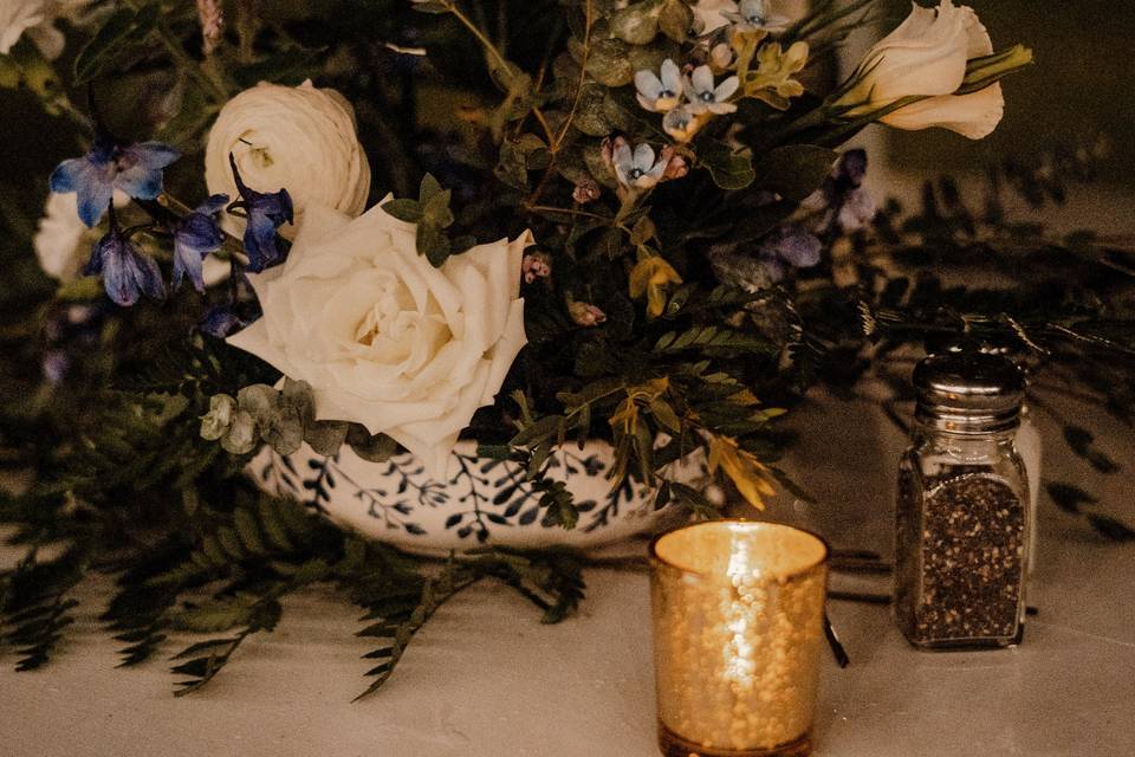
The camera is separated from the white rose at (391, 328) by fifty-seven centimetres.
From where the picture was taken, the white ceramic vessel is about sixty-four centimetres away.
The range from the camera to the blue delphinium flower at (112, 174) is fifty-nine centimetres.
